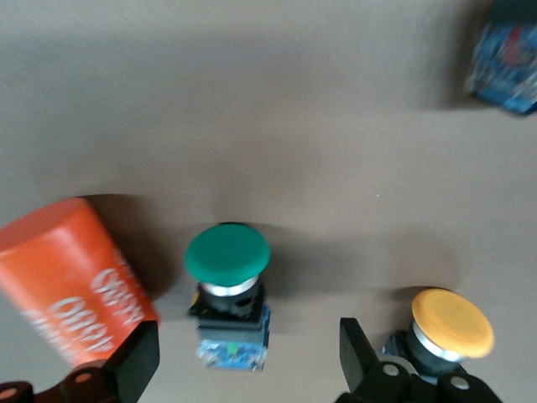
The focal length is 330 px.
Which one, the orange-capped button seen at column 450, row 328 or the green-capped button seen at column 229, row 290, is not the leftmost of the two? The orange-capped button.
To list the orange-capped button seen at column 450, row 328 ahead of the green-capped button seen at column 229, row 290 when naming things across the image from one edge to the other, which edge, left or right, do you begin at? Right.
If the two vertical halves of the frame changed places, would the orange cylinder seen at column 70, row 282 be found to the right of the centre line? Yes.
